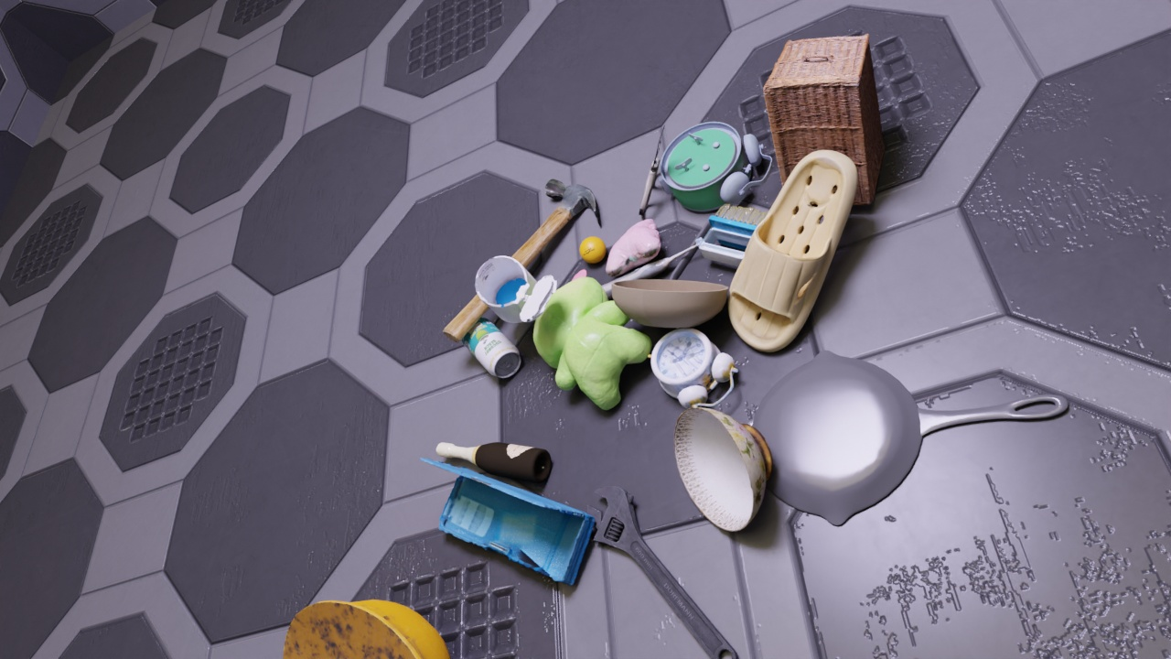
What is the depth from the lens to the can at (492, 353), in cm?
125.9
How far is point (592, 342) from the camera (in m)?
1.10
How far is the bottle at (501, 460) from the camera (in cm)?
116.4
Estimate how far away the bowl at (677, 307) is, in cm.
110.0
